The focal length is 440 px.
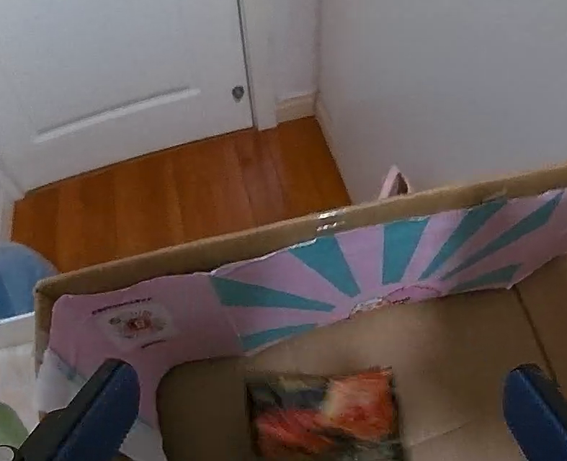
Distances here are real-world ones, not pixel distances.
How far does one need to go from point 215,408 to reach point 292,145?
3.667 ft

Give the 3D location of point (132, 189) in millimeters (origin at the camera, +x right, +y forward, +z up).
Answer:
(-432, 1216, 119)

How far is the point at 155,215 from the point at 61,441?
114.1 centimetres

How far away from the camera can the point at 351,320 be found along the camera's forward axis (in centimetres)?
22.6

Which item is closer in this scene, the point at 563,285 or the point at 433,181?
the point at 563,285

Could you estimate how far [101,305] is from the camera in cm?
15.5

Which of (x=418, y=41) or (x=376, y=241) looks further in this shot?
(x=418, y=41)

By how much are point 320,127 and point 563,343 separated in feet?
3.780

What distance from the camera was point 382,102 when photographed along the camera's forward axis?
788 millimetres

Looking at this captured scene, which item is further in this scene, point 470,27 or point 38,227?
point 38,227

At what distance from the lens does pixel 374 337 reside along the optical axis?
22.2 cm

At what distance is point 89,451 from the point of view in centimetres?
8.0

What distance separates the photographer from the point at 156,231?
1145 millimetres

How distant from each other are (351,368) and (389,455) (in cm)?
5.0

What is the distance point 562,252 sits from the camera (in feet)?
0.737

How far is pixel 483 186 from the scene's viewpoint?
0.156m

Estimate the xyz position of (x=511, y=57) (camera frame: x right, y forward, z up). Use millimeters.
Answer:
(228, 384, 178)

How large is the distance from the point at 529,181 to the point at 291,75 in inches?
43.32

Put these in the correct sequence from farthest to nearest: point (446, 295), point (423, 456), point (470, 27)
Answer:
point (470, 27) > point (446, 295) > point (423, 456)

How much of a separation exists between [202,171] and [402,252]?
3.645 feet

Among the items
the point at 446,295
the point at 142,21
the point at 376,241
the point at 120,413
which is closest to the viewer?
the point at 120,413

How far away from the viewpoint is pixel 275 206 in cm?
117.4

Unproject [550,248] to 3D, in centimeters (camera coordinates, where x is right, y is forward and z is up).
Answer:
(14.4, 20.9, -0.9)
